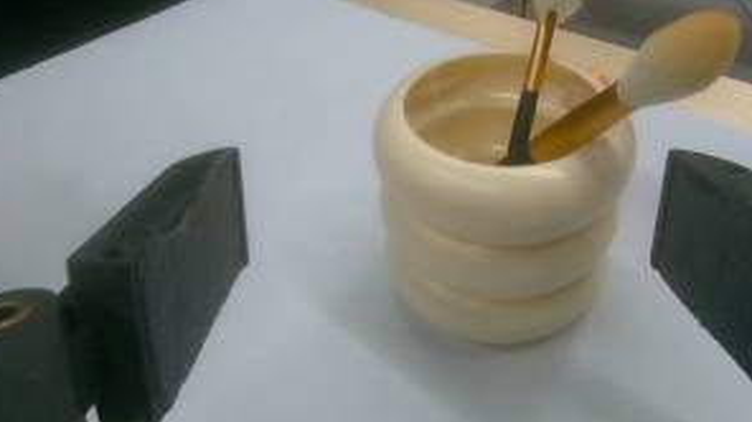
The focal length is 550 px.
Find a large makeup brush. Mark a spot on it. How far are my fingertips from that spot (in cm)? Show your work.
Where the fingertips would meet: at (441, 172), depth ≈ 11.2 cm
Large makeup brush: at (684, 57), depth ≈ 15.4 cm
Ahead = object depth - fingertip depth = 15.4 - 11.2 = 4.2 cm
Right of the fingertips ≈ 7.1 cm
Down from the fingertips ≈ -3.0 cm
Total distance = sqrt(ahead^2 + right^2 + down^2) = sqrt(4.2^2 + 7.1^2 + (-3.0)^2) = 8.8 cm
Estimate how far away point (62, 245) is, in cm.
30.7
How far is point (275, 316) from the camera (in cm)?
26.4
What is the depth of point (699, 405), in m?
0.22
